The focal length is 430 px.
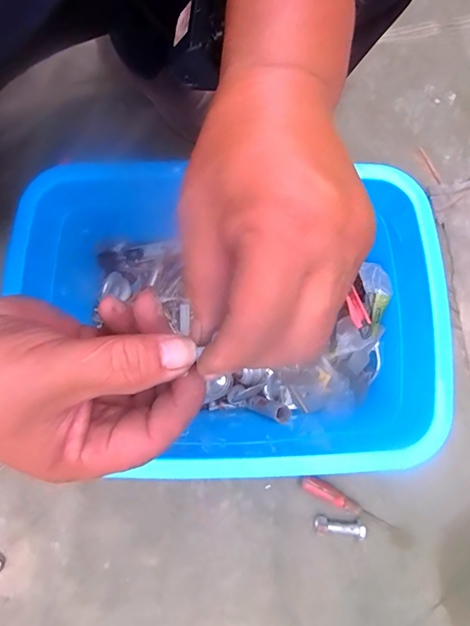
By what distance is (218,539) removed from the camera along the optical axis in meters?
0.57

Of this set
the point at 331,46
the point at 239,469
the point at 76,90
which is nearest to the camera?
the point at 331,46

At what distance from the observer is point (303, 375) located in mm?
527

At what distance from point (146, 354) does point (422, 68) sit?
700 mm

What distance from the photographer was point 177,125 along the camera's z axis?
1.971 ft

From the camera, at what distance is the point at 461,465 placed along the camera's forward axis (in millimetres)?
589

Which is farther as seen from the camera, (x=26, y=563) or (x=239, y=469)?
(x=26, y=563)

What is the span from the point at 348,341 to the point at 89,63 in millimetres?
539

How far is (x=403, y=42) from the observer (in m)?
0.66

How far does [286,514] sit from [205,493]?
0.11m

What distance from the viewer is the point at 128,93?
0.62m

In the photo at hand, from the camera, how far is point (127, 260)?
57.8 centimetres

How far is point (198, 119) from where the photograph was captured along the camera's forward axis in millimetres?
591

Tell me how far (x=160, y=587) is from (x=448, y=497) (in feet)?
1.23

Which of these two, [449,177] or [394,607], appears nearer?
[394,607]

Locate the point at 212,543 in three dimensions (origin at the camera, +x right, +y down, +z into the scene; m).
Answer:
(-0.029, 0.279, 0.569)

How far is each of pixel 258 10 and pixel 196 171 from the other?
0.241 feet

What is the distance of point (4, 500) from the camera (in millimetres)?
552

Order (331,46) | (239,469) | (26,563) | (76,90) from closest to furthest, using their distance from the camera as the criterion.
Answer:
1. (331,46)
2. (239,469)
3. (26,563)
4. (76,90)

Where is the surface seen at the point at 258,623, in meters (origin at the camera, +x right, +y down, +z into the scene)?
(0.027, 0.362, 0.558)

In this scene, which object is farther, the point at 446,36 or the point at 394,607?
the point at 446,36

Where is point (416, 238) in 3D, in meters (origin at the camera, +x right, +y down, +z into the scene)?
(0.173, -0.074, 0.413)

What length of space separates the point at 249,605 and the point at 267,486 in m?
0.13
